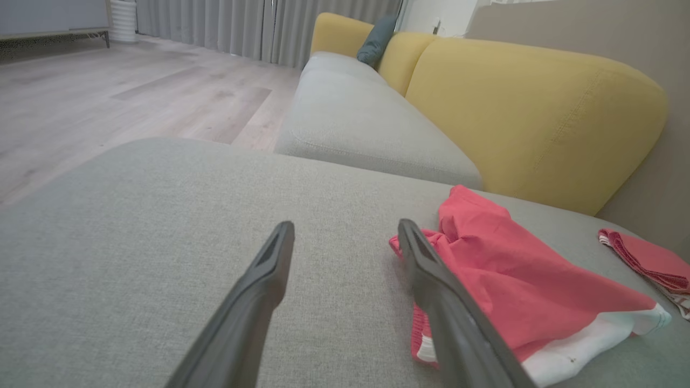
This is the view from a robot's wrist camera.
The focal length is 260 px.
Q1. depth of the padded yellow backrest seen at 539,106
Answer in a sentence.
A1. The distance between the lens and the padded yellow backrest seen at 539,106 is 634 millimeters.

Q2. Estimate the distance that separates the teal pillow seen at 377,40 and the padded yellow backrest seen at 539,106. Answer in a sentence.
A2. The padded yellow backrest seen at 539,106 lies at a distance from the teal pillow seen at 377,40 of about 1987 millimeters.

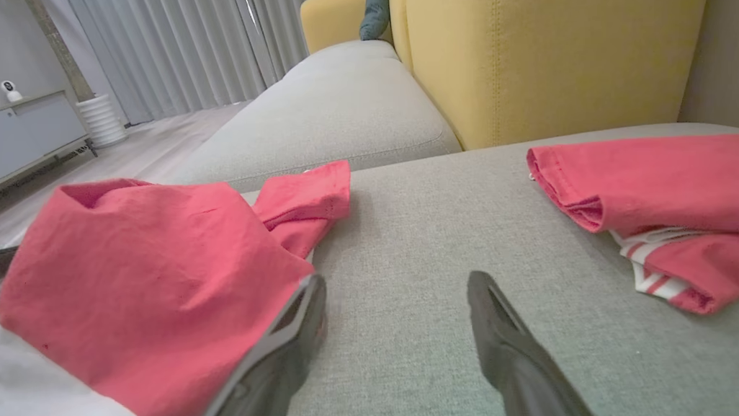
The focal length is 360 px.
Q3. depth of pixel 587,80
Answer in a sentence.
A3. The distance between the lens and pixel 587,80 is 491 millimeters.

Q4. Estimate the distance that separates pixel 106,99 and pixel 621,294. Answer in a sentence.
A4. Pixel 621,294 lies at a distance from pixel 106,99 of about 3979 millimeters.

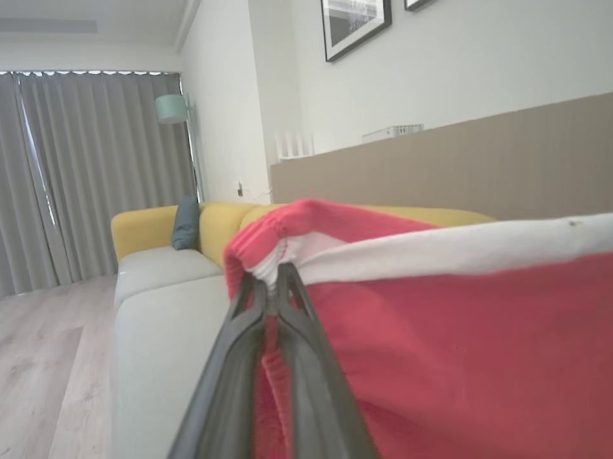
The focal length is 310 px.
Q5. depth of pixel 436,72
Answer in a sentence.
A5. The distance between the lens and pixel 436,72 is 1211 millimeters.

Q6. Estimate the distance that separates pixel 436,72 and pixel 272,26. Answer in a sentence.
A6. Pixel 272,26 lies at a distance from pixel 436,72 of about 1131 millimeters.

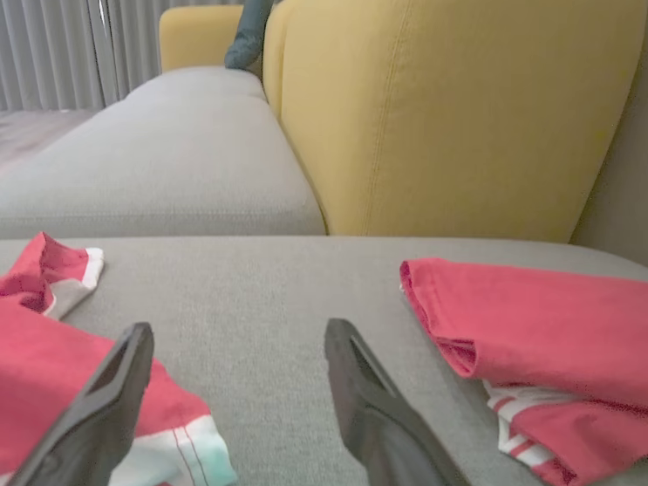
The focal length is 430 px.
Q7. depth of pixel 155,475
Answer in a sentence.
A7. The distance between the lens and pixel 155,475 is 154 millimeters.

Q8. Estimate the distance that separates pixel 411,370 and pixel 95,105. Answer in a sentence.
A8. Pixel 95,105 lies at a distance from pixel 411,370 of about 4038 millimeters.

